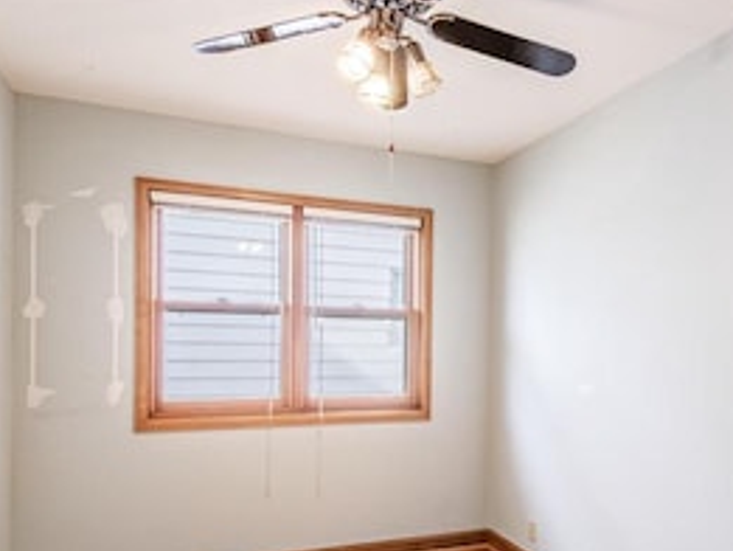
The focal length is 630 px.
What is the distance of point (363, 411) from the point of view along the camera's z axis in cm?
383

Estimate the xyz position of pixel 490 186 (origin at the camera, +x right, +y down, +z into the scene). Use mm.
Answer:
(853, -552, 4151)

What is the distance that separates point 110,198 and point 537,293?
232 centimetres

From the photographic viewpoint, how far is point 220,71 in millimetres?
3039

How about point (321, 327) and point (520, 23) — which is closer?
point (520, 23)

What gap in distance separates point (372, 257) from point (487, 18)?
6.11 feet

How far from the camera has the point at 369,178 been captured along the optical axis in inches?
156

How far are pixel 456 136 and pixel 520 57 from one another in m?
1.67

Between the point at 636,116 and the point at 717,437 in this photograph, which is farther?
the point at 636,116

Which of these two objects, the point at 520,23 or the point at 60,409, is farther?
the point at 60,409

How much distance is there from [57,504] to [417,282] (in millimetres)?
2293

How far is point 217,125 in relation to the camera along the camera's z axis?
3.75 meters

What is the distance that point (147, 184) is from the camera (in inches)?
143

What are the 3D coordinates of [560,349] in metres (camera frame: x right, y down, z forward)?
(1.08, 0.41, 3.29)

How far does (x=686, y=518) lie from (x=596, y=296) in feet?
3.73

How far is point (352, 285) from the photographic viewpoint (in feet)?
13.0

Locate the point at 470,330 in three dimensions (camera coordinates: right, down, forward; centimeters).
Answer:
(72, 38, 405)

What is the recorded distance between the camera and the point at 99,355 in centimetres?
349

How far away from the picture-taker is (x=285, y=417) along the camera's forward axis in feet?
12.1

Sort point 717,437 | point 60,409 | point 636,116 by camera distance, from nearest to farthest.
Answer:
1. point 717,437
2. point 636,116
3. point 60,409

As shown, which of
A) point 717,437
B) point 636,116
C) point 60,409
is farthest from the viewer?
point 60,409

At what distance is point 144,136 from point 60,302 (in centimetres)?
96

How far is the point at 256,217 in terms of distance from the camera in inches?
151
